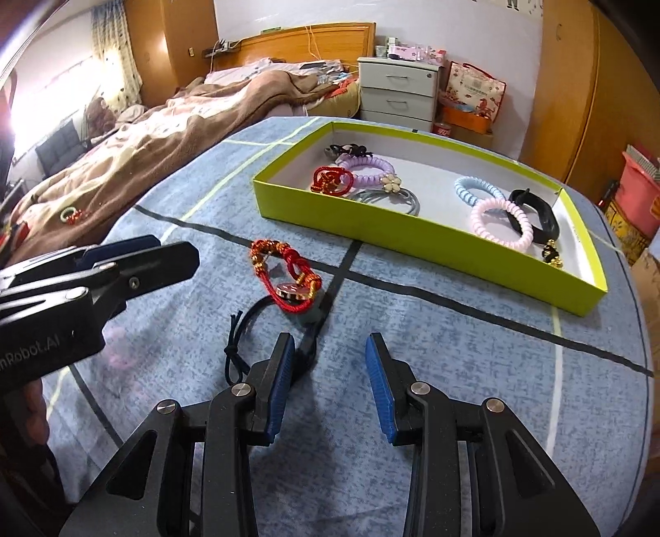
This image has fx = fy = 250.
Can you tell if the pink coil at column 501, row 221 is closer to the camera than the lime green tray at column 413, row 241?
no
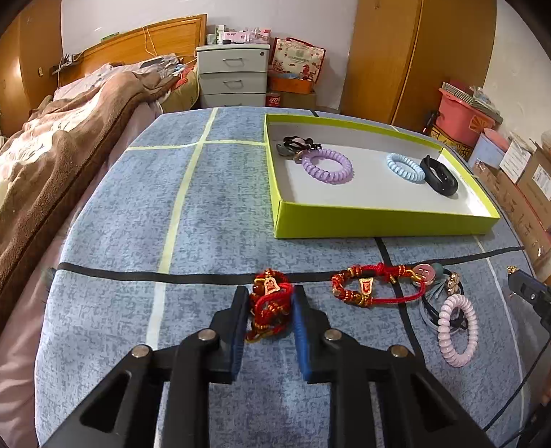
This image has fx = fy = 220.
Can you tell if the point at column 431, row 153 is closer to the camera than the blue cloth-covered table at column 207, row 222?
no
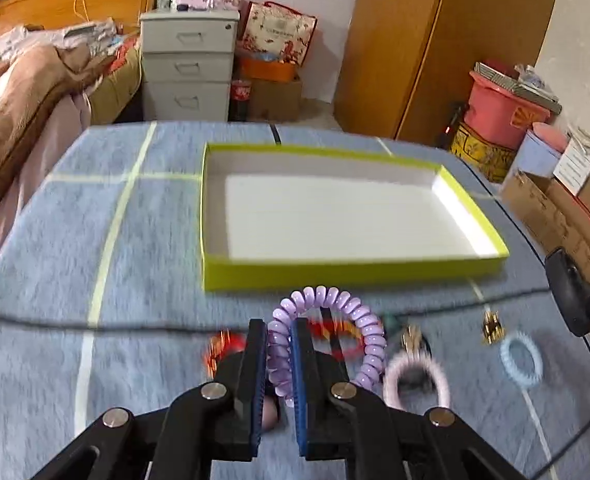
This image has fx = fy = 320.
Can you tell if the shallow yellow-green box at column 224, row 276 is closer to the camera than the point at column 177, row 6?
yes
